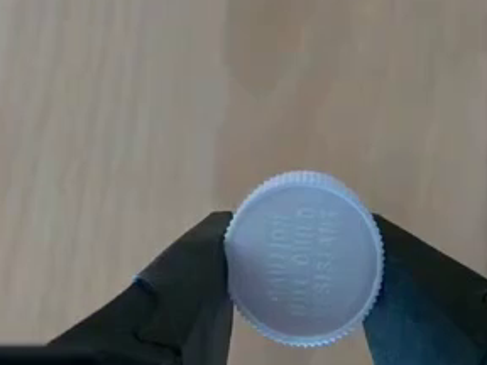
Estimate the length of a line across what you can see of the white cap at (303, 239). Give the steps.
Physical size ≈ 2.8 cm
Opposite edges: (303, 171), (303, 345)
Apparent size = 345 − 171 = 174 px
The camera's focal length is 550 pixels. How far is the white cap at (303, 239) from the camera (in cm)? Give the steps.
Distance = focal length × physical size / apparent size = 550 × 2.8 / 174 = 8.9 cm
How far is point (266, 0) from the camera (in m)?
0.170
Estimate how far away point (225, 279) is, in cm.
8.5
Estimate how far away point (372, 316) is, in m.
0.092
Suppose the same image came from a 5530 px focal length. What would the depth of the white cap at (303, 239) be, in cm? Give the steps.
Distance = focal length × physical size / apparent size = 5530 × 2.8 / 174 = 89.0 cm
